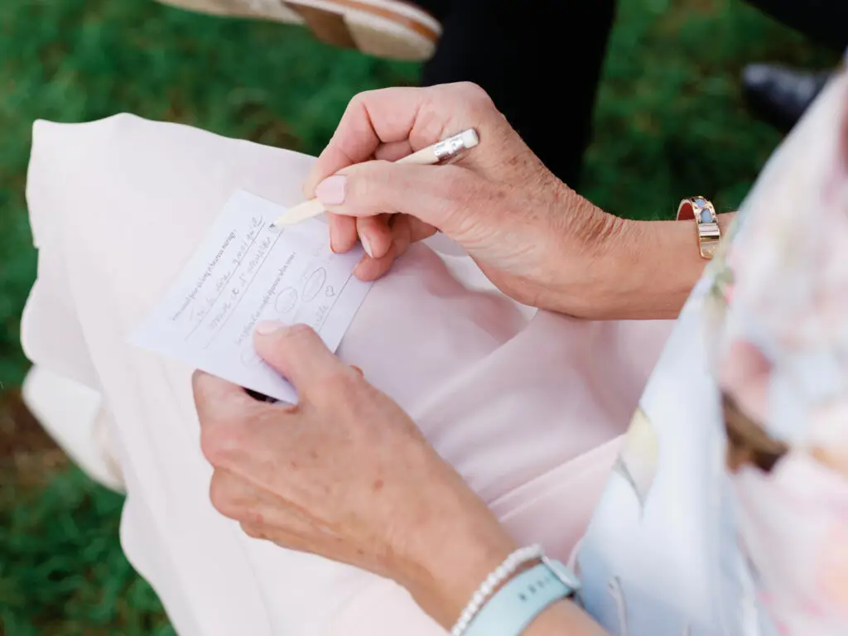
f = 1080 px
Q: The white pencil at 416,156 is how far from the camera? Answer in inches.
A: About 18.7 inches
Q: Work out which of the surface at 377,243 and the surface at 702,518 is closer to the camera.
A: The surface at 702,518
Q: Is the gold bangle bracelet at 702,223 nearer to the point the photo was taken from than the surface at 438,515? Return a boolean.
A: False
Q: Quick check: how far is the gold bangle bracelet at 702,223 from the surface at 702,518? Answer in inches.
A: About 7.3 inches
Q: Is it the paper card at 252,294 or the surface at 829,221 that's farther from the camera?
A: The paper card at 252,294
Q: Quick check: how far is the white pencil at 416,156 from the paper card at 252,294? Answer in inches.
A: About 3.7 inches
Q: Can you estimate how far the surface at 438,515 is from the surface at 829,221? Answer in inches.
A: About 6.9 inches
